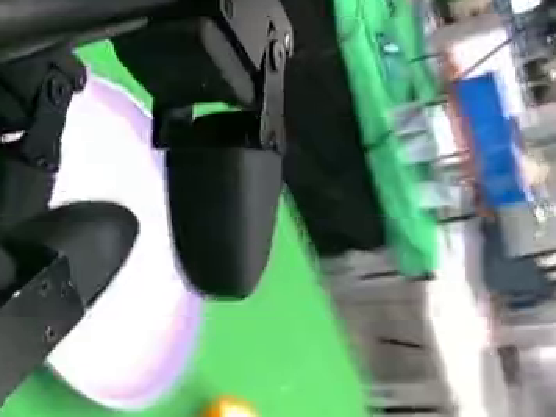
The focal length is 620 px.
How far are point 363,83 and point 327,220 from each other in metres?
0.250

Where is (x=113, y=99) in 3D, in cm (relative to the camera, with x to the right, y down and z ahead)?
(-10.9, -7.2, 39.4)

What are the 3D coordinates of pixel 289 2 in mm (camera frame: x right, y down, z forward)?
(17, -312, 918)

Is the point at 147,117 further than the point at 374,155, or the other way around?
the point at 374,155

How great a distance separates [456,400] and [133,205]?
953mm

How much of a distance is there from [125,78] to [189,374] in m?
0.223

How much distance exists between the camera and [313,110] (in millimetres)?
990

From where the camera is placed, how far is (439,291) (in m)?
1.221

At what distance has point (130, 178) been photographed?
414 millimetres

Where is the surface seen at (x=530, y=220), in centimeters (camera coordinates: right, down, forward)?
(48.4, 2.2, 126.4)

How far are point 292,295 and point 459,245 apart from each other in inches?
40.21

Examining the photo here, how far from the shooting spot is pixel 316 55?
94.7cm

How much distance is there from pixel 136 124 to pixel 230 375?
0.219m

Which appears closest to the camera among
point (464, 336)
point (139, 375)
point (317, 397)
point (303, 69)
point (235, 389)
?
point (139, 375)

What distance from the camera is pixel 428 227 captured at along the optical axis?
3.605ft

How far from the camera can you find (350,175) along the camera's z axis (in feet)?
3.387

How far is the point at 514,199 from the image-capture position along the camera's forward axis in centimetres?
110.3

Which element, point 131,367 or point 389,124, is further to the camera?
point 389,124

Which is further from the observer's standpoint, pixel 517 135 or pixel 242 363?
pixel 517 135

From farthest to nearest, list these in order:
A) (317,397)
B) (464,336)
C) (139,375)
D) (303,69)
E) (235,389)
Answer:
1. (464,336)
2. (303,69)
3. (317,397)
4. (235,389)
5. (139,375)

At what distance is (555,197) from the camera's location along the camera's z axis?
1.299 m

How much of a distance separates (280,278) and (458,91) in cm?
61.2

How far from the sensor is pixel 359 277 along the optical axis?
1116 millimetres
